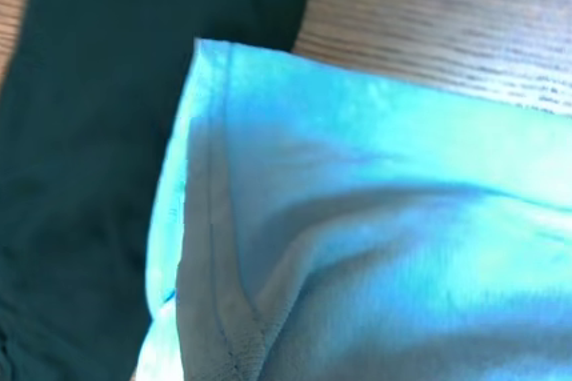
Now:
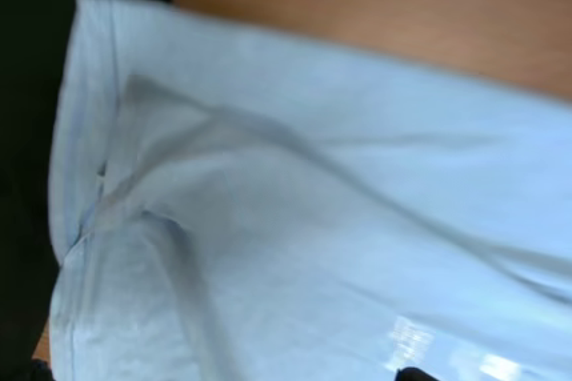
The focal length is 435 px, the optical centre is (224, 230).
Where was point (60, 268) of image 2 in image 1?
[153, 320]
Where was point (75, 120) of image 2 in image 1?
[181, 174]
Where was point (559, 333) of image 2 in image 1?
out of view
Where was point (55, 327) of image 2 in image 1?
[143, 375]
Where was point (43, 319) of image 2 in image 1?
[131, 368]
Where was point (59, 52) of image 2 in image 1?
[171, 104]
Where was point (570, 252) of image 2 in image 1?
out of view
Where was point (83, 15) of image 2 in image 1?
[198, 67]
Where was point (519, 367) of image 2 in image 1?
out of view
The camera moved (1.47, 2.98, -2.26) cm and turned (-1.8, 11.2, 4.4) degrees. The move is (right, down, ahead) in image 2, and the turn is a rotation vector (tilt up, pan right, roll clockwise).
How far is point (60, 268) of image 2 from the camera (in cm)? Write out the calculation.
In image 1: (153, 320)
Lens distortion: small
Corrected for the turn = (153, 320) rotated by (1.8, -11.2, -4.4) degrees = (70, 319)
Disparity in y = 319 - 268 = 51 px
Pixels from centre = 319 - 230 = 89 px
Depth = (focal length · move down - pixels from centre · move ahead) / disparity = (435 · 2.98 - 89 · (-2.26)) / 51 = (1296.3 - (-201.14)) / 51 = 1497.44 / 51 = 29.4 cm
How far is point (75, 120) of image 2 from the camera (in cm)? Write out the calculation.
In image 1: (181, 174)
Lens distortion: small
Corrected for the turn = (181, 174) rotated by (1.8, -11.2, -4.4) degrees = (87, 164)
Disparity in y = 164 - 120 = 44 px
Pixels from centre = 164 - 230 = -66 px
Depth = (focal length · move down - pixels from centre · move ahead) / disparity = (435 · 2.98 - (-66) · (-2.26)) / 44 = (1296.3 - 149.16) / 44 = 1147.14 / 44 = 26.1 cm
